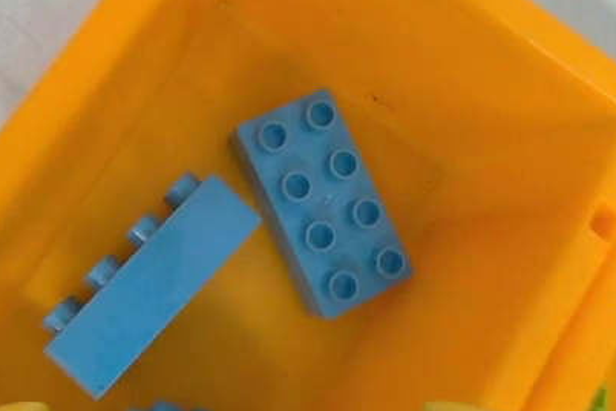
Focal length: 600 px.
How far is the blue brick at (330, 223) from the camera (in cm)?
17.8
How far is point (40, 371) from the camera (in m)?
0.180
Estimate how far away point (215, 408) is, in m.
0.187
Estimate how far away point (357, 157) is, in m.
0.178
